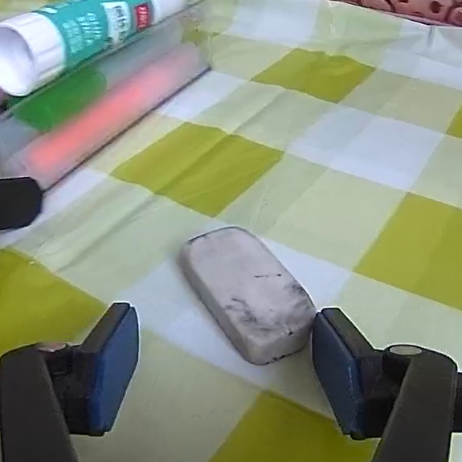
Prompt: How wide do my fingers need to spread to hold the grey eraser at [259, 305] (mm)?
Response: About 26 mm.

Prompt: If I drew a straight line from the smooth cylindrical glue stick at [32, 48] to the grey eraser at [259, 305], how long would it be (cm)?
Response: I'd say 12.5 cm.

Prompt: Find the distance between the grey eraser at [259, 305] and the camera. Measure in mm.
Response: Depth: 168 mm.

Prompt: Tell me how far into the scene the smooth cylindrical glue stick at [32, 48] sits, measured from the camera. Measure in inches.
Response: Somewhere near 8.3 in.

